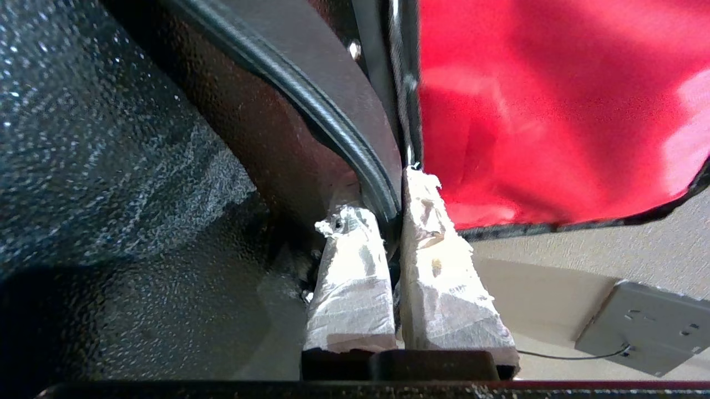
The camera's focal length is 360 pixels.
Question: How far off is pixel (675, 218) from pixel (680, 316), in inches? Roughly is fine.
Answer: 6 in or so.

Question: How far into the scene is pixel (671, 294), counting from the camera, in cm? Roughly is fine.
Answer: Its depth is about 33 cm.

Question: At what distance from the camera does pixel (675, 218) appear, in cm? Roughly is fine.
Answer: 27 cm, roughly.

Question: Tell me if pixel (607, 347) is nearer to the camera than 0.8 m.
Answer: yes

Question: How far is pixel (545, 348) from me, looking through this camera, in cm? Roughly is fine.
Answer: 50 cm, roughly.

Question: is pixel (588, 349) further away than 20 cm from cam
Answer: yes

